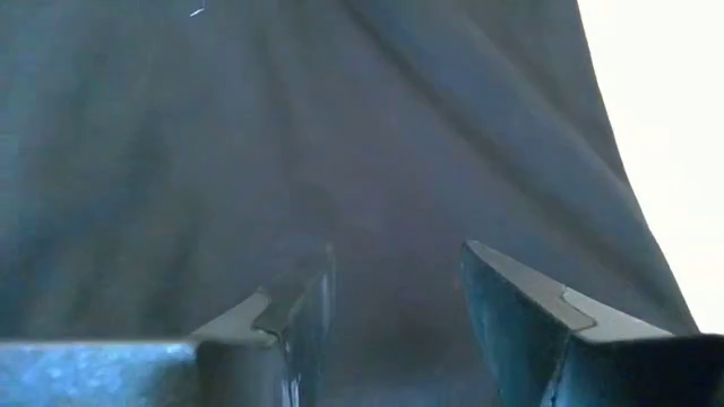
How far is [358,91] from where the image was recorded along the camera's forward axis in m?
0.174

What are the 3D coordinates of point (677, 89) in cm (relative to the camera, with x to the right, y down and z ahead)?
(17.0, -6.2, 19.6)

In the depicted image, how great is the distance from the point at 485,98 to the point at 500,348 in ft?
0.415

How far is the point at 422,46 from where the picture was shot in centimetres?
17.7

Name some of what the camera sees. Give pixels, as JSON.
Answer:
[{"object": "garment", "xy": [339, 136]}]

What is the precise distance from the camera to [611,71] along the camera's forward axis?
194mm

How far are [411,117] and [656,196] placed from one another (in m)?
0.128

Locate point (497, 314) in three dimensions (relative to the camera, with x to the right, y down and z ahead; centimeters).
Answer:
(3.1, 2.5, 8.4)

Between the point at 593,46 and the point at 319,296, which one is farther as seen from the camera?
the point at 593,46

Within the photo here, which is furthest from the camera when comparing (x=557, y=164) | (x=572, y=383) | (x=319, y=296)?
(x=557, y=164)

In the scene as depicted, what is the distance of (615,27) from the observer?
20.1cm

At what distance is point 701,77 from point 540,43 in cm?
9.3

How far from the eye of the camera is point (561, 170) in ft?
0.549

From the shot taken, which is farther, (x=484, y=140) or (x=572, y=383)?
(x=484, y=140)

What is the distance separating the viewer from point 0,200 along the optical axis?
0.142 m

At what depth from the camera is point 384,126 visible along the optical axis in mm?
170

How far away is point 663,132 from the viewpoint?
0.189 metres

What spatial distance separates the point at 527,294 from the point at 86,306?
0.157 m
